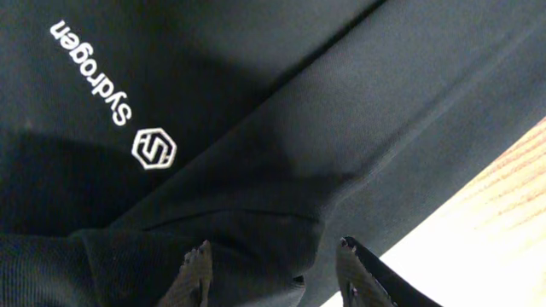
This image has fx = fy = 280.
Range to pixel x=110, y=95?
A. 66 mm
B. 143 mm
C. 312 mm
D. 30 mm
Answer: B
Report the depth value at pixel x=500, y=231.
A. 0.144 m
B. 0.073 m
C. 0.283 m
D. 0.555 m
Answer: A
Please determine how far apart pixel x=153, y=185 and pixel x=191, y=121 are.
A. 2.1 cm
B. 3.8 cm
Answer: B
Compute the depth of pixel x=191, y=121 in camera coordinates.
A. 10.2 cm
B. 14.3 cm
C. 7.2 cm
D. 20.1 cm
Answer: B
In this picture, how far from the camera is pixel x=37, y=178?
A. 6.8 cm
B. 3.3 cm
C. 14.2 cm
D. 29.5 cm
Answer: C
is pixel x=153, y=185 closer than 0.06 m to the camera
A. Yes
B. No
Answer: B
